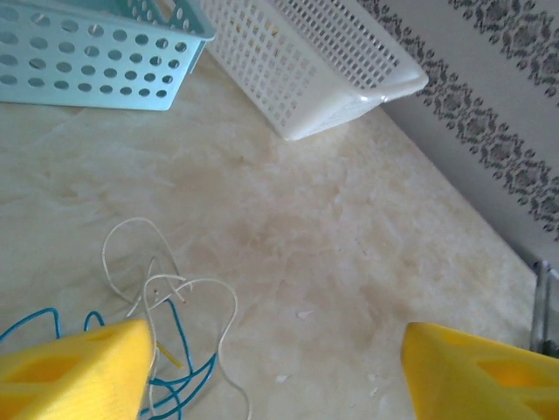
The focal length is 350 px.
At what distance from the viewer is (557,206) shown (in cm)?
56.0

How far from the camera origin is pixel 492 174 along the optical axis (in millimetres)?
604

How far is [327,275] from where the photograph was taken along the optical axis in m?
0.302

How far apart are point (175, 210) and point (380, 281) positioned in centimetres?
20.5

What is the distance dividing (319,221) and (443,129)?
429mm

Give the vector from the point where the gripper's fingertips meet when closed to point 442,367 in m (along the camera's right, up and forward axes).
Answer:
(0.036, 0.001, -0.019)

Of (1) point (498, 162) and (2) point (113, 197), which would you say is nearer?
(2) point (113, 197)

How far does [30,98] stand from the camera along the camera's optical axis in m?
0.235

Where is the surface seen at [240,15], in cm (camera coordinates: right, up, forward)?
(-3.2, 19.1, 32.9)

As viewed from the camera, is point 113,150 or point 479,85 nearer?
point 113,150

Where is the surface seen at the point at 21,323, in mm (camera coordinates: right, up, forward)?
(-126, -55, 169)

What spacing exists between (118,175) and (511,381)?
0.815 ft

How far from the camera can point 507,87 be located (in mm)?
552

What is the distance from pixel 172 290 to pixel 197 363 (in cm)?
4.8

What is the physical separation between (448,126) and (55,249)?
642 mm

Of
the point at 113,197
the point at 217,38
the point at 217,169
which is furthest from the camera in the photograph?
the point at 217,38

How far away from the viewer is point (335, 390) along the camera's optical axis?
24.0 cm

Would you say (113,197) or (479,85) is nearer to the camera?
(113,197)

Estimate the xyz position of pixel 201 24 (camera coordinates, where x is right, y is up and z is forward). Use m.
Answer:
(-0.056, 0.146, 0.264)

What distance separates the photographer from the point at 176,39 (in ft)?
0.807

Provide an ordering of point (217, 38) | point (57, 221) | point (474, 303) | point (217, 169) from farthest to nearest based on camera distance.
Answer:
point (474, 303) > point (217, 38) > point (217, 169) > point (57, 221)

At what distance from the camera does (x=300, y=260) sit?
0.296 metres

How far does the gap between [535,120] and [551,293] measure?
0.276 m

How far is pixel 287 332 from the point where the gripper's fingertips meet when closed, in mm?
162

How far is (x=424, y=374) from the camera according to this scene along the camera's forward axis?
8.3cm

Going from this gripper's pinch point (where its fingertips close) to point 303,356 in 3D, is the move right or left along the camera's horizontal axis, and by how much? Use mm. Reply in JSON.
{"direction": "right", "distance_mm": 20}

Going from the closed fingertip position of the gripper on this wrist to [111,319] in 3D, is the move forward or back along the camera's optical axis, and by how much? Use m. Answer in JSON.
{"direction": "forward", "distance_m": 0.099}
